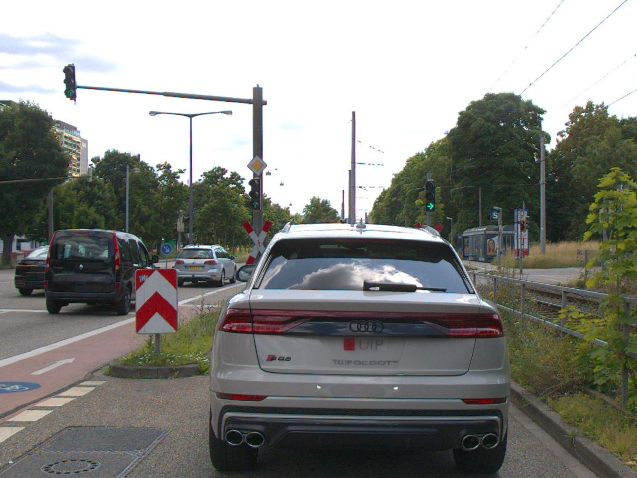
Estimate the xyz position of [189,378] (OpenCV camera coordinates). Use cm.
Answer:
(-151, 156, 948)

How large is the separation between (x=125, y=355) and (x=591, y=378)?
254 inches

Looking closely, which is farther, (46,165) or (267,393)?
(46,165)

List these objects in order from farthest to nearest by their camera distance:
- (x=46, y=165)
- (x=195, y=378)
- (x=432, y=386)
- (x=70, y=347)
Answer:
1. (x=46, y=165)
2. (x=70, y=347)
3. (x=195, y=378)
4. (x=432, y=386)

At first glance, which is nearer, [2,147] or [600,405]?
[600,405]

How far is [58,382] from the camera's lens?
30.2 ft

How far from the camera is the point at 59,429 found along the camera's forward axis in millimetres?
6723

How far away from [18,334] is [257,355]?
34.4ft

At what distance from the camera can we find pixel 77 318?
17148mm

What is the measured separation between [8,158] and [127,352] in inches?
2049

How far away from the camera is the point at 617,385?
742 cm

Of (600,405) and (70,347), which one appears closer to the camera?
(600,405)

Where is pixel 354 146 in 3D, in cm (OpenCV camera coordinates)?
(257, -636, 5755)

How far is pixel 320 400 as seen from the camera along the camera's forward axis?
15.1ft

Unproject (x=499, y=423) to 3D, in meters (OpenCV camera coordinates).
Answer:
(1.05, 1.03, 4.60)

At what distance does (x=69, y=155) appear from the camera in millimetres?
63983

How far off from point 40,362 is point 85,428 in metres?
4.25

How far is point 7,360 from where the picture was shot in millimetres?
10798

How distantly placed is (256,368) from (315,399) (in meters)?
0.39

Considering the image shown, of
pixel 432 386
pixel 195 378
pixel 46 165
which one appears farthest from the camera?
pixel 46 165

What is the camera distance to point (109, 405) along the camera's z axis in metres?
7.72

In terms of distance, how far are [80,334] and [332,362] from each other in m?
10.4

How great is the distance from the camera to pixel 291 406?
181 inches
